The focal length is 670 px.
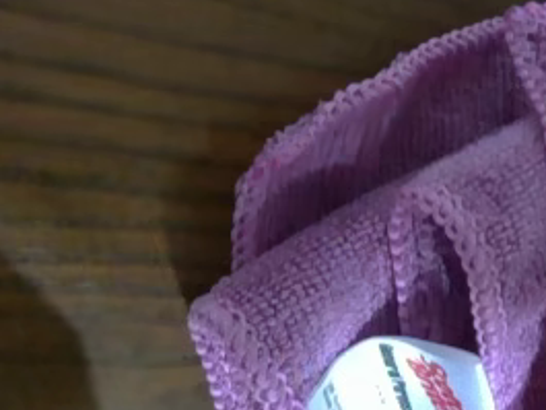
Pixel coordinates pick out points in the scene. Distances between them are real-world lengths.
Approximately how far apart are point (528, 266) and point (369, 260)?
2.4 cm

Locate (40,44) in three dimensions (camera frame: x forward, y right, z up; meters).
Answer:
(0.105, -0.032, 0.022)

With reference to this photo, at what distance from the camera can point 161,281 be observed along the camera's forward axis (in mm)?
116

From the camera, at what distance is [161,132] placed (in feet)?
0.373

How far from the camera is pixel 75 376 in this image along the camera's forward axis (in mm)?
112

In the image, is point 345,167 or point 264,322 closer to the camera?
point 264,322

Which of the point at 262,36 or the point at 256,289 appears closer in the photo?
the point at 256,289

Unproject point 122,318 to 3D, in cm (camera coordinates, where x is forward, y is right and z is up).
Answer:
(11.4, -2.4, -1.8)

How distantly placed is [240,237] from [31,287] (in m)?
0.031

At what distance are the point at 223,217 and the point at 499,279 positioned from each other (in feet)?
0.161

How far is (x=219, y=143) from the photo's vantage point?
118 millimetres

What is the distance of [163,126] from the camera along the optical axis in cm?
11.4

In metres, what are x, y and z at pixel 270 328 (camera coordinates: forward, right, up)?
(0.095, 0.000, -0.017)

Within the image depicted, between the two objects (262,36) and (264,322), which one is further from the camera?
(262,36)

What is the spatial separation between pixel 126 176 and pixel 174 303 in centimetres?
2.2

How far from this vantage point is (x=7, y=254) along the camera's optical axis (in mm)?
106

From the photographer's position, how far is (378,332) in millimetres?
101

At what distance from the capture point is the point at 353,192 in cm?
12.0

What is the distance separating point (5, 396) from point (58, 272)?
20mm

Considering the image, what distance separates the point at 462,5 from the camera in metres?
0.136
